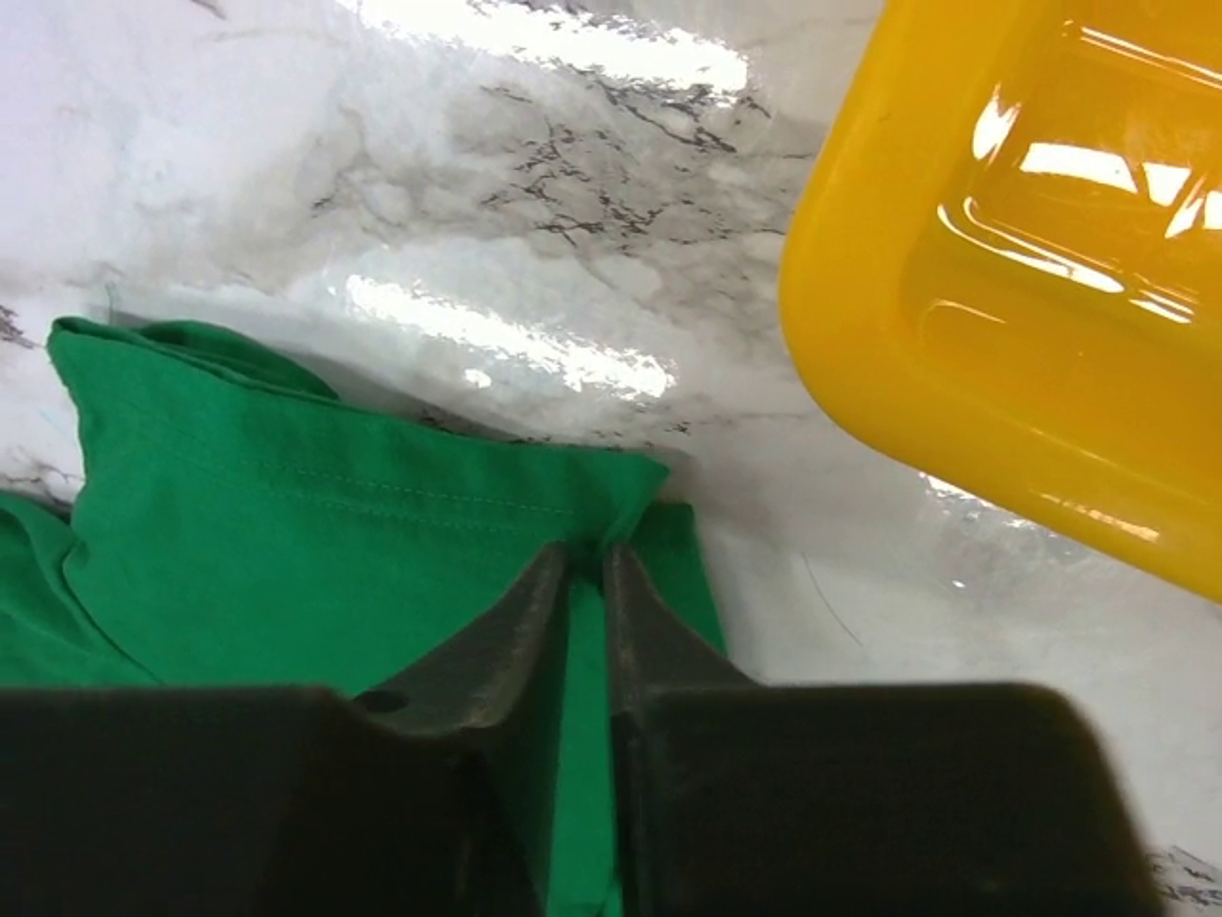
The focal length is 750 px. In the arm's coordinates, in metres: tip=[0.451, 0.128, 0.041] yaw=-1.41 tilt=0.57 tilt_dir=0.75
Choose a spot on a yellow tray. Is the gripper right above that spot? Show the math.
Yellow tray: at (1003, 266)
Where the gripper would land: (604, 536)
Offset right in the picture ≈ 0.067 m
Offset up in the picture ≈ 0.058 m
Picture right, in the arm's axes = (cos(yaw), sin(yaw)) = (cos(-1.41), sin(-1.41)) = (0.160, -0.987)
Picture up, in the arm's axes = (-sin(yaw), cos(yaw)) = (0.987, 0.160)
Move = offset right * picture right + offset up * picture up = 0.067 * (0.160, -0.987) + 0.058 * (0.987, 0.160) = (0.068, -0.057) m
Goal = tip + move = (0.451, 0.128) + (0.068, -0.057) = (0.519, 0.071) m
Length of the move = sqrt(0.068^2 + (-0.057)^2) = 0.089 m
Lined up (within 0.02 m)? 0.089 >= 0.02, so no
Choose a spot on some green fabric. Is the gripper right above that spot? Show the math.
Green fabric: at (264, 533)
Where the gripper would land: (604, 536)
Offset right in the picture ≈ -0.078 m
Offset up in the picture ≈ -0.005 m
Picture right, in the arm's axes = (cos(yaw), sin(yaw)) = (cos(-1.41), sin(-1.41)) = (0.160, -0.987)
Picture up, in the arm's axes = (-sin(yaw), cos(yaw)) = (0.987, 0.160)
Move = offset right * picture right + offset up * picture up = -0.078 * (0.160, -0.987) + (-0.005) * (0.987, 0.160) = (-0.017, 0.076) m
Goal = tip + move = (0.451, 0.128) + (-0.017, 0.076) = (0.434, 0.204) m
Length of the move = sqrt((-0.017)^2 + 0.076^2) = 0.078 m
Lined up (within 0.02 m)? 0.078 >= 0.02, so no
